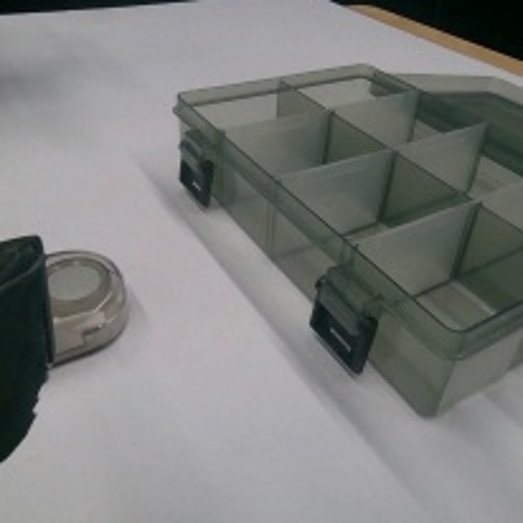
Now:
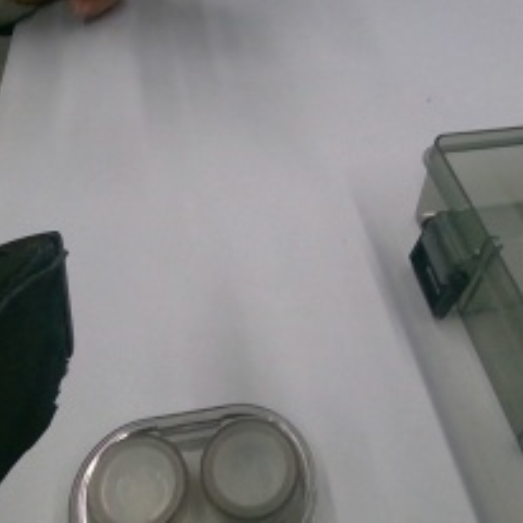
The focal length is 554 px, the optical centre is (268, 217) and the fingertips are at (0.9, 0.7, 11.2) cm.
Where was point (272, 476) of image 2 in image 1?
[89, 285]
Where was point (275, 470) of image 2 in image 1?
[91, 283]
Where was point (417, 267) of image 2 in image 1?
[186, 184]
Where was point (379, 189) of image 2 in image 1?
[155, 156]
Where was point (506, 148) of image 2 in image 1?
[231, 101]
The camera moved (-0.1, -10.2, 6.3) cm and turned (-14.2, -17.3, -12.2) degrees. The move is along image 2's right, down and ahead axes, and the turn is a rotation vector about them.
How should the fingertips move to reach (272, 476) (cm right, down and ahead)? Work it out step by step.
In image 1: (89, 285)
Lens distortion: small
Corrected for the turn = (89, 285) rotated by (14.2, 17.3, 12.2) degrees = (266, 127)
Shift in y = 127 - 476 = -349 px
Pixels from centre = 127 - 217 = -90 px
Depth = (focal length * move down - pixels from centre * move ahead) / shift = (554 * (-10.2) - (-90) * 6.3) / (-349) = (-5650.8 - (-567)) / (-349) = -5083.8 / (-349) = 14.6 cm
Right of the camera = (x - centre x) * depth / focal length = (272 - 268) * 14.6 / 554 = 0.1 cm
Down from the camera = (y - centre y) * depth / focal length = (476 - 217) * 14.6 / 554 = 6.8 cm
Offset = (right, down, depth) - fingertips = (0.1, 6.8, 14.6) - (0.9, 0.7, 11.2) = (-0.8, 6.1, 3.4) cm
Would closing now pinch that exact spot? no
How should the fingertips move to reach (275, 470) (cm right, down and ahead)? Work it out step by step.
In image 1: (91, 283)
Lens distortion: small
Corrected for the turn = (91, 283) rotated by (14.2, 17.3, 12.2) degrees = (268, 125)
Shift in y = 125 - 470 = -345 px
Pixels from centre = 125 - 217 = -92 px
Depth = (focal length * move down - pixels from centre * move ahead) / shift = (554 * (-10.2) - (-92) * 6.3) / (-345) = (-5650.8 - (-579.6)) / (-345) = -5071.2 / (-345) = 14.7 cm
Right of the camera = (x - centre x) * depth / focal length = (275 - 268) * 14.7 / 554 = 0.2 cm
Down from the camera = (y - centre y) * depth / focal length = (470 - 217) * 14.7 / 554 = 6.7 cm
Offset = (right, down, depth) - fingertips = (0.2, 6.7, 14.7) - (0.9, 0.7, 11.2) = (-0.7, 6.0, 3.5) cm
Would closing now pinch that exact spot? no
